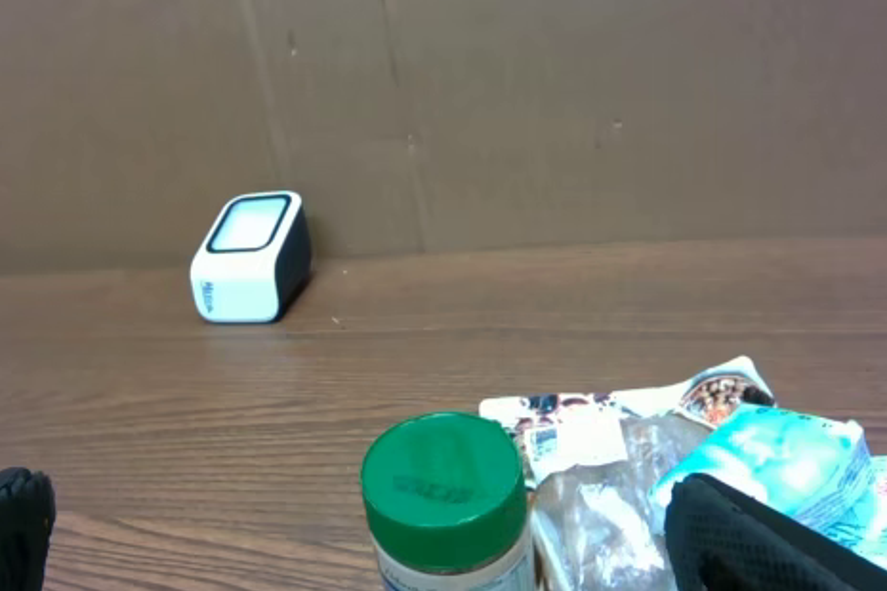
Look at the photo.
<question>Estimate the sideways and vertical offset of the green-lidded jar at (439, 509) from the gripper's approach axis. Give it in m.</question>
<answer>0.02 meters right; 0.10 meters down</answer>
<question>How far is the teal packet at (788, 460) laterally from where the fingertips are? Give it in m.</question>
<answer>0.16 meters right</answer>
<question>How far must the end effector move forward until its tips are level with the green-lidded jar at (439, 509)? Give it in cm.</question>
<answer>approximately 10 centimeters</answer>
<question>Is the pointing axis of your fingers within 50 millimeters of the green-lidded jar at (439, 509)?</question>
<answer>no</answer>
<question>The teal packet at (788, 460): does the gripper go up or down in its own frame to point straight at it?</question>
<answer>down</answer>
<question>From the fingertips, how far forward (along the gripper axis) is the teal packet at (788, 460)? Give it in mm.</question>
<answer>approximately 114 millimeters</answer>
